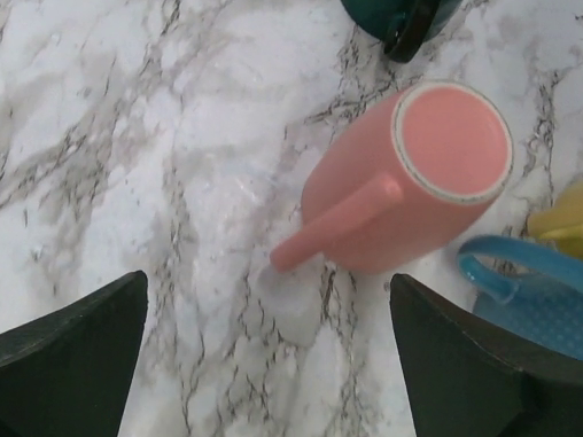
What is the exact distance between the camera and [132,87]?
0.274 metres

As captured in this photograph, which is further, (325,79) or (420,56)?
(420,56)

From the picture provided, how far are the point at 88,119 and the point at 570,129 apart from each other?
0.340 m

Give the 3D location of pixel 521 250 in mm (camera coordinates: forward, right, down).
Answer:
(227, 117, 16)

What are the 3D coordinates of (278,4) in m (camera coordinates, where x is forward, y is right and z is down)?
(0.314, -0.009, -0.149)

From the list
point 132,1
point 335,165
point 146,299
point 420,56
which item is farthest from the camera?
point 420,56

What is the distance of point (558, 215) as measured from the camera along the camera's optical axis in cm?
26.8

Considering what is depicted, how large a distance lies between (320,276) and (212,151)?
10.0cm

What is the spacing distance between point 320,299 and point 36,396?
19.2cm

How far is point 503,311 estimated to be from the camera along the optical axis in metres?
0.254

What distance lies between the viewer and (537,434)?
0.205 ft

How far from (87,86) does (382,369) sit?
24.2cm

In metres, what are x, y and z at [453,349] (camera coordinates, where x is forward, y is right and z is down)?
(0.094, 0.034, 0.028)

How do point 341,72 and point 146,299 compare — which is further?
point 341,72

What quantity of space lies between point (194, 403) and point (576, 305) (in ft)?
0.646

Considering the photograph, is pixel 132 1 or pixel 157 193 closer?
pixel 157 193

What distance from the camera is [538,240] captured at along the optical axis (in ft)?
0.974

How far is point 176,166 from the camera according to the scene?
26.6cm

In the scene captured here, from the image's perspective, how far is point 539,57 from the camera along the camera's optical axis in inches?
13.93

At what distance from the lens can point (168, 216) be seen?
0.257m

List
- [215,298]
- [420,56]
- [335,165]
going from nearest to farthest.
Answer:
[335,165]
[215,298]
[420,56]

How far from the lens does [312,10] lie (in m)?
0.319

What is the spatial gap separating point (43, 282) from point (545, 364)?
0.235m
